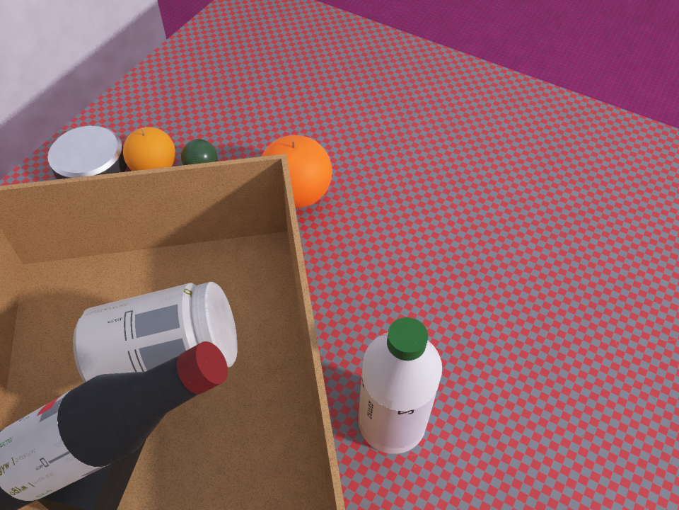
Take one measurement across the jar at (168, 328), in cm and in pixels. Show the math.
Physical span ≈ 13.2 cm
Edges: (73, 339), (234, 322)
Apparent span = √((234 - 73)² + (339 - 322)²) = 162 px
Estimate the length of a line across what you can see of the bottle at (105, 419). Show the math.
Physical span ≈ 5.8 cm
Edges: (86, 381), (124, 457)
Apparent span = √((124 - 86)² + (457 - 381)²) = 85 px
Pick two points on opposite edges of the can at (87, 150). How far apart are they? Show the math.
Physical span ≈ 8.5 cm
Edges: (48, 155), (122, 147)
Apparent span = √((122 - 48)² + (155 - 147)²) = 74 px
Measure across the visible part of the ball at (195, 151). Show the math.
Physical span ≈ 3.9 cm
Edges: (181, 153), (215, 149)
Apparent span = √((215 - 181)² + (153 - 149)²) = 34 px
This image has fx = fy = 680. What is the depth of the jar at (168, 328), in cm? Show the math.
Depth = focal length × physical span / apparent span = 680 × 13.2 / 162 = 55.4 cm
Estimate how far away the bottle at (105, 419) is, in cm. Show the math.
Depth = focal length × physical span / apparent span = 680 × 5.8 / 85 = 46.4 cm
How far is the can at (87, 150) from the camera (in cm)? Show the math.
Depth = focal length × physical span / apparent span = 680 × 8.5 / 74 = 78.1 cm
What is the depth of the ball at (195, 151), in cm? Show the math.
Depth = focal length × physical span / apparent span = 680 × 3.9 / 34 = 78.0 cm
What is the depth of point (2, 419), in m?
0.630
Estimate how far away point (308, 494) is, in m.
0.593
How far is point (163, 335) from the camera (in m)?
0.536
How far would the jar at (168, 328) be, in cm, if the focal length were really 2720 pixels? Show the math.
Depth = focal length × physical span / apparent span = 2720 × 13.2 / 162 = 221.6 cm
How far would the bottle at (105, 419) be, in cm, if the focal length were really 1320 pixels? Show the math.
Depth = focal length × physical span / apparent span = 1320 × 5.8 / 85 = 90.1 cm
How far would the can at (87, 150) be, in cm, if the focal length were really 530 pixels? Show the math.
Depth = focal length × physical span / apparent span = 530 × 8.5 / 74 = 60.9 cm
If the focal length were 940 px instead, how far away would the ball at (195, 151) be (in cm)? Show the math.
Depth = focal length × physical span / apparent span = 940 × 3.9 / 34 = 107.8 cm
